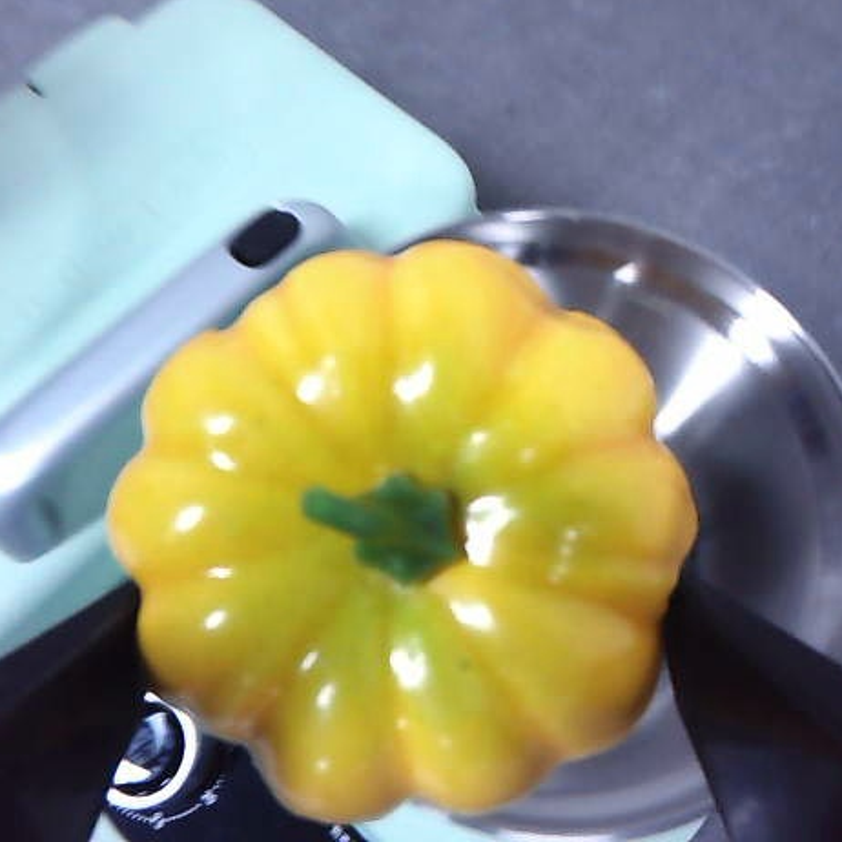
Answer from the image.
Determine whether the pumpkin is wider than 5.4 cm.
Yes.
